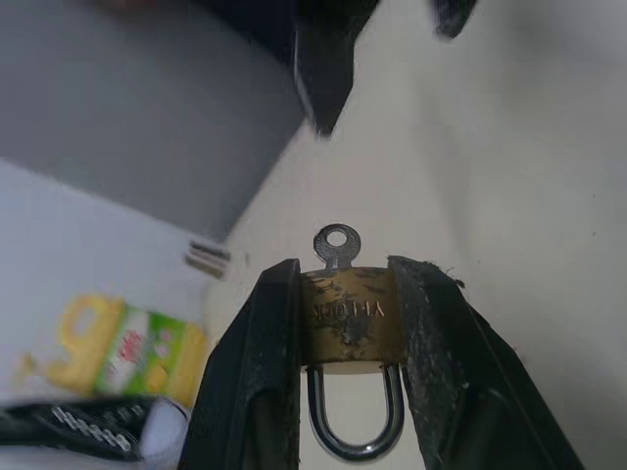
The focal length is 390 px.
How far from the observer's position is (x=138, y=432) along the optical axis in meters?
0.43

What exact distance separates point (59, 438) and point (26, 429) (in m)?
0.04

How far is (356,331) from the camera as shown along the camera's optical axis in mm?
85

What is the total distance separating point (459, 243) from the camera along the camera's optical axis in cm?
19.4

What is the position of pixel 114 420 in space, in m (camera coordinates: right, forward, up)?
(-0.227, 0.434, -0.209)

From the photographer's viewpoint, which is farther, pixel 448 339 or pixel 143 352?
pixel 143 352

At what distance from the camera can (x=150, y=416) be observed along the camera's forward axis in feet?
1.45

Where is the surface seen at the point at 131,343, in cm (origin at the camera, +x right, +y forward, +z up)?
(-24.5, 51.5, -14.3)

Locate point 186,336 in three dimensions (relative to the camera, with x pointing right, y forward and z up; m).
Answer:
(-0.188, 0.567, -0.146)

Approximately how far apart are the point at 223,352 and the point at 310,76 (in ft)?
0.38

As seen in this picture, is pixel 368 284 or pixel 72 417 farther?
pixel 72 417

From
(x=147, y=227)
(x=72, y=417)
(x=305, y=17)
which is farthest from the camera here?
(x=147, y=227)

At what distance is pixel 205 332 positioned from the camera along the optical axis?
0.61 metres

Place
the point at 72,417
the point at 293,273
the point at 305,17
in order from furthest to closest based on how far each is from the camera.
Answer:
the point at 72,417
the point at 305,17
the point at 293,273

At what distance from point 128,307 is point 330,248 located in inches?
20.53

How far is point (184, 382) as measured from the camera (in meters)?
0.53

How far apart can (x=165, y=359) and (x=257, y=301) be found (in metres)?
0.51

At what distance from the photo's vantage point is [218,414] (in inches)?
2.24

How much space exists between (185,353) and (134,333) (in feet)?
0.25

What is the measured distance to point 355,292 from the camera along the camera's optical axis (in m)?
0.09

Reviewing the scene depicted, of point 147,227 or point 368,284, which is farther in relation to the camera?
point 147,227

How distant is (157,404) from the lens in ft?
1.48
